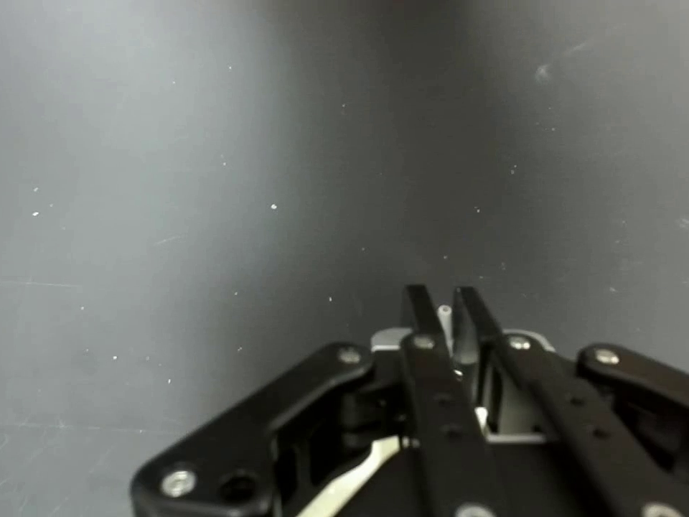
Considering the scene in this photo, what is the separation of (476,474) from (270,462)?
0.115 feet

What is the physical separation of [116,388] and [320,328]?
0.105 meters

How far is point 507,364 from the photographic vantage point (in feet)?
0.392

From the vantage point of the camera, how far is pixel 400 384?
4.74 inches

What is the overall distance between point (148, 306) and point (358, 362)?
184mm

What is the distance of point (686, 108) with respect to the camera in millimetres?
346

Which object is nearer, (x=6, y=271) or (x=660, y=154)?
(x=6, y=271)

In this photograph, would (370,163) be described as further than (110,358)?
Yes

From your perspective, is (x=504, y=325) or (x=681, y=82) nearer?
(x=504, y=325)

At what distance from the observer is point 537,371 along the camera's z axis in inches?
4.50

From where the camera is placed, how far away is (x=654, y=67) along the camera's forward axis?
13.74 inches

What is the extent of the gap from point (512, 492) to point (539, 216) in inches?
10.07

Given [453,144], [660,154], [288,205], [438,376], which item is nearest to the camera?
[438,376]

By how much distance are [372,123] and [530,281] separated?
0.131 m

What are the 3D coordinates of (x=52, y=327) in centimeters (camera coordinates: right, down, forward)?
(-14.4, 3.4, 26.1)

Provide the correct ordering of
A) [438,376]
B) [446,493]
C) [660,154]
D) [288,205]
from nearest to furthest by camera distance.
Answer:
[446,493]
[438,376]
[288,205]
[660,154]

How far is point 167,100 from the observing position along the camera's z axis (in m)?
0.294

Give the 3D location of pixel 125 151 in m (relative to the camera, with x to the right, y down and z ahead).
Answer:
(-0.118, -0.058, 0.284)

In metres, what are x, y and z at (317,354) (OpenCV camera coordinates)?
(-0.006, 0.022, 0.123)

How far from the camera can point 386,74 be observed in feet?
1.043

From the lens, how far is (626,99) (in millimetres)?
341

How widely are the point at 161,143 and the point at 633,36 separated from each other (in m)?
0.312

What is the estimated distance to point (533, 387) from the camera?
0.339 feet
